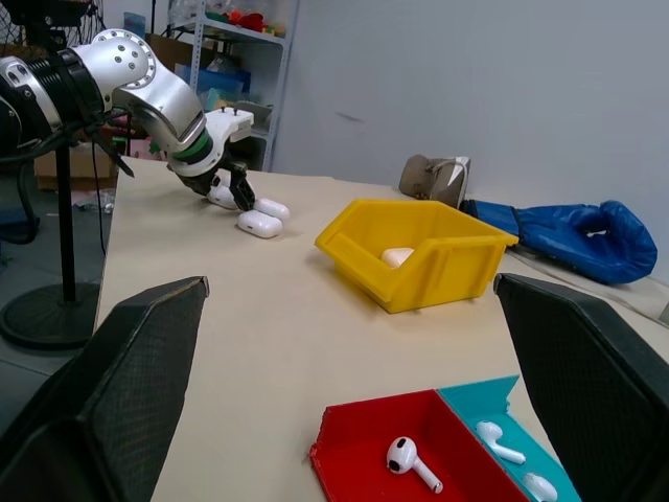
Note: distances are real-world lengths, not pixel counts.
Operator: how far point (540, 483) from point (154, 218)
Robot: Approx. 17.4 inches
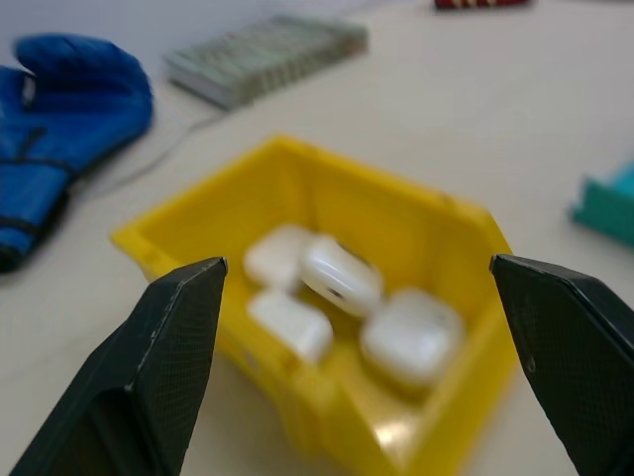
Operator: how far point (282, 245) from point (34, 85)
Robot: Approx. 15.7 inches
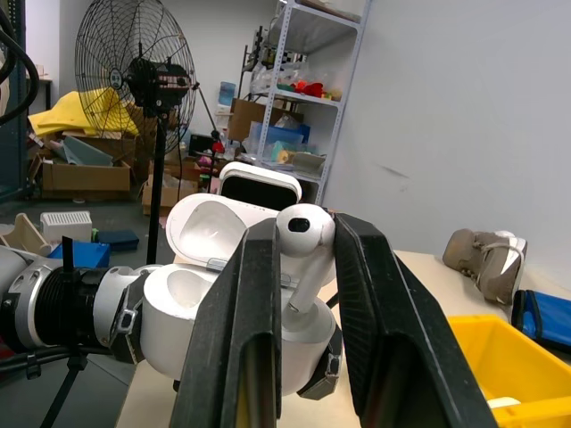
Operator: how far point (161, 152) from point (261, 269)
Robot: Approx. 52.0 inches
